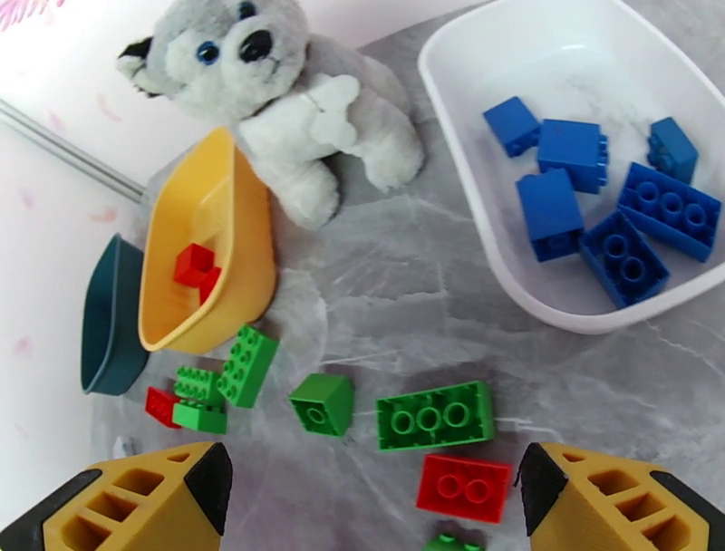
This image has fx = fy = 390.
Query: Gust hitting the yellow tub at pixel <212, 203> on its outward-facing side: would it move right or left in the photo?
Result: right
Query: Scanning this image left to right, as in English, would you reach the yellow tub at pixel <212, 203> after or before the centre?
Result: before
